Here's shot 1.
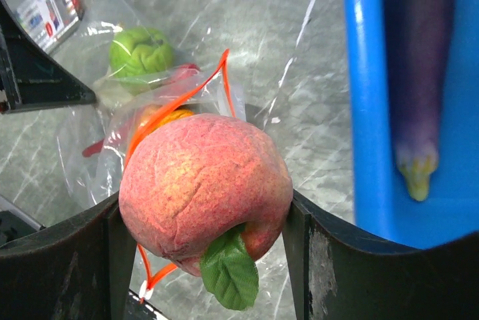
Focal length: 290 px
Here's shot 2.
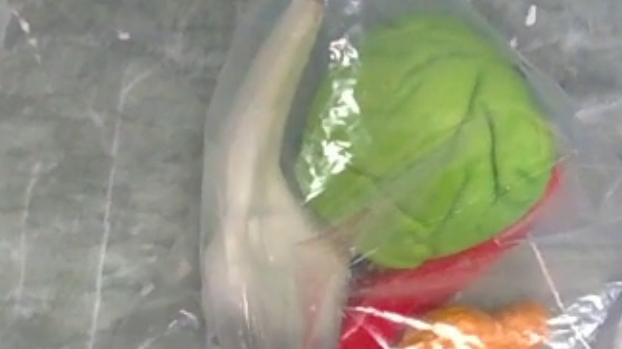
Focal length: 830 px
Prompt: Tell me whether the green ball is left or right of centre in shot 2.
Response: right

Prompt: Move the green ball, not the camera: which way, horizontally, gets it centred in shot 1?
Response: right

